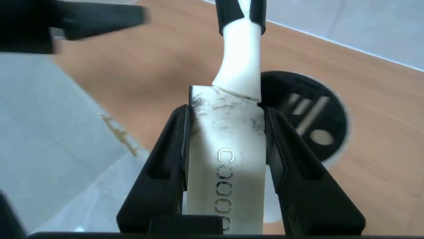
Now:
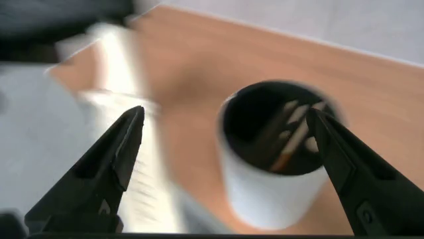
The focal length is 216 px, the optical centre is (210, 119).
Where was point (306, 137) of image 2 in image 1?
[311, 129]
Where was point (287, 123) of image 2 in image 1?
[293, 113]
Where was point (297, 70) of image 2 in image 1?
[297, 65]
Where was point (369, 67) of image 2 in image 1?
[369, 66]
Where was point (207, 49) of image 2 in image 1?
[207, 39]
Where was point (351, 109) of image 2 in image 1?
[350, 107]
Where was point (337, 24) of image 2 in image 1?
[341, 21]
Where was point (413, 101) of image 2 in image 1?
[410, 102]
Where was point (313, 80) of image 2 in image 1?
[313, 76]
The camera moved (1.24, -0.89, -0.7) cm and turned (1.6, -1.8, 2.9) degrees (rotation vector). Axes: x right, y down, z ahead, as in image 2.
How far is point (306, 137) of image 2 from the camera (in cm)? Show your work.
Same point in image 1: (311, 129)
Lens distortion: small
Corrected for the turn = (311, 129) rotated by (-1.6, 1.8, -2.9) degrees = (320, 130)
Parallax in x = 320 − 306 = 14 px
Pixels from centre = 320 − 210 = 110 px
Depth = (focal length × move right − pixels from centre × move ahead) ÷ parallax = (216 × 1.24 − 110 × (-0.7)) ÷ 14 = (267.84 − (-77)) ÷ 14 = 344.84 ÷ 14 = 24.6 cm
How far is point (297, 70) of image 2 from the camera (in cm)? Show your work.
Same point in image 1: (297, 65)
Lens distortion: small
Corrected for the turn = (297, 65) rotated by (-1.6, 1.8, -2.9) degrees = (302, 66)
Parallax in x = 302 − 297 = 5 px, too small to triangulate
Depth ≈ 64.9 cm
